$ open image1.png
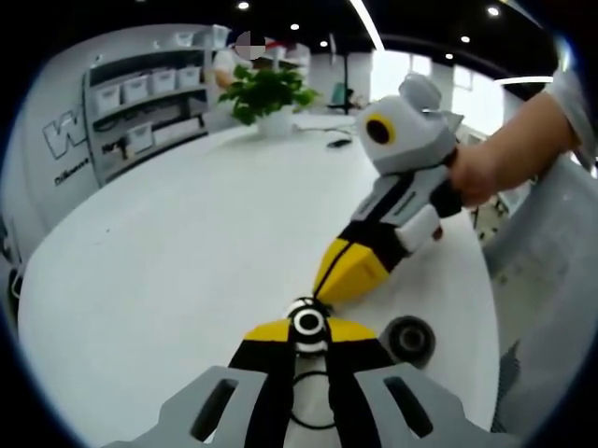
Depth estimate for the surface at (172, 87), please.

132.4 cm

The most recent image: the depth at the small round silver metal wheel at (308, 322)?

12.4 cm

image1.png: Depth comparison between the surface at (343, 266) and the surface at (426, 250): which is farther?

The surface at (426, 250)

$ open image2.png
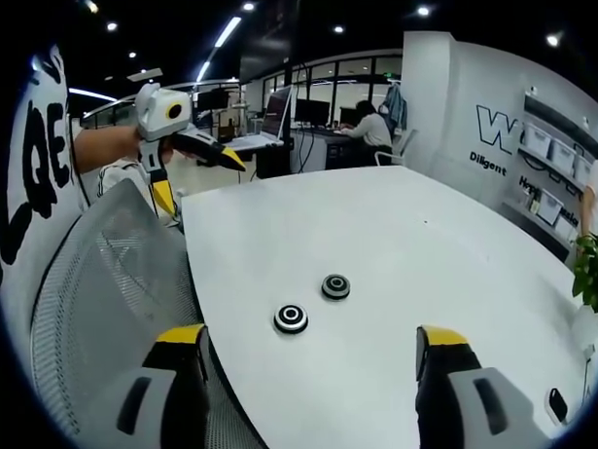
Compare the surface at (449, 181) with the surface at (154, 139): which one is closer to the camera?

The surface at (154, 139)

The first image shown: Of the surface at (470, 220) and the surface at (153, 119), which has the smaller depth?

The surface at (470, 220)

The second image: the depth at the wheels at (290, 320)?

24.0 cm

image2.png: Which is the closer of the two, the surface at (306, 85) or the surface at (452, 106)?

The surface at (452, 106)

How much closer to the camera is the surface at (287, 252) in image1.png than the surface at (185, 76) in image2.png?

320.4 cm

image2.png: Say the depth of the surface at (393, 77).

256.5 cm

